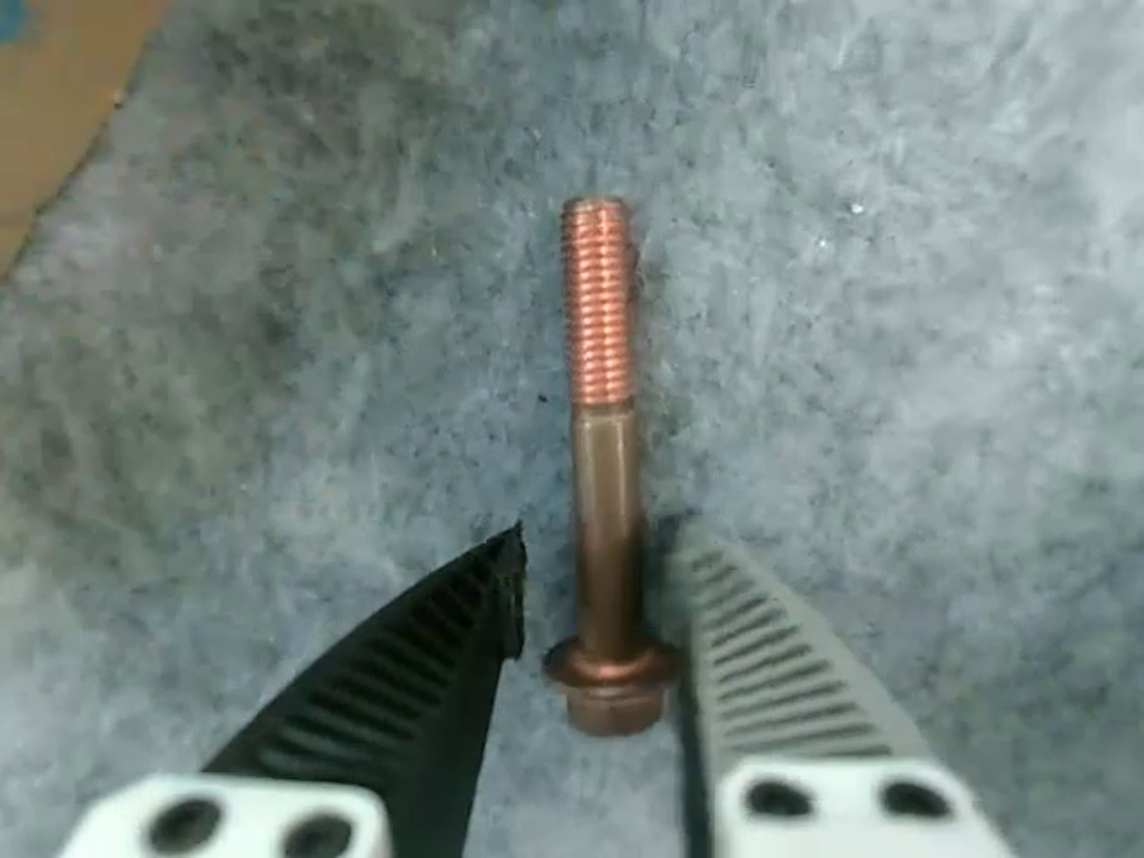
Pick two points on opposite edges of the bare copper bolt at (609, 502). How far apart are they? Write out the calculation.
Physical size: about 7.5 cm
Edge pixels: (609, 199), (609, 733)
Size in pixels = 733 - 199 = 534 px
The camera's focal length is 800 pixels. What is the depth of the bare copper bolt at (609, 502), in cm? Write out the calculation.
Distance from the camera = focal length * physical size / size in pixels = 800 * 7.5 / 534 = 11.2 cm
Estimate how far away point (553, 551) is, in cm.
12.8
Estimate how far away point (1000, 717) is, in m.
0.13
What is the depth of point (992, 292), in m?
0.11
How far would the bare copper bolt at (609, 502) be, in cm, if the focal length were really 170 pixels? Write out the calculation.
Distance from the camera = focal length * physical size / size in pixels = 170 * 7.5 / 534 = 2.4 cm
